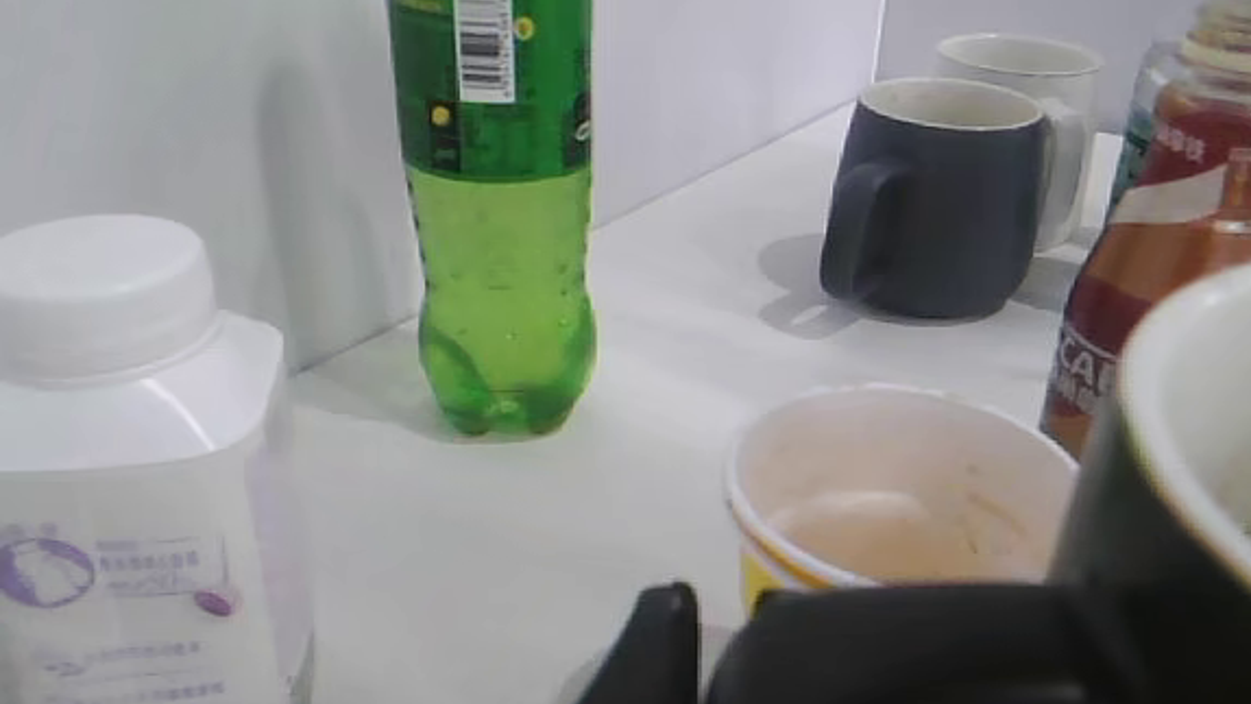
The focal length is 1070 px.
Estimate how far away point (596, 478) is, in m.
0.349
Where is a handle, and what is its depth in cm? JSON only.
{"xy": [864, 190], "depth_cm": 42.0}
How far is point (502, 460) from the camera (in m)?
0.355
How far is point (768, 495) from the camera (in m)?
0.231
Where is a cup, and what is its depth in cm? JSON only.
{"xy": [942, 175], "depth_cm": 43.0}
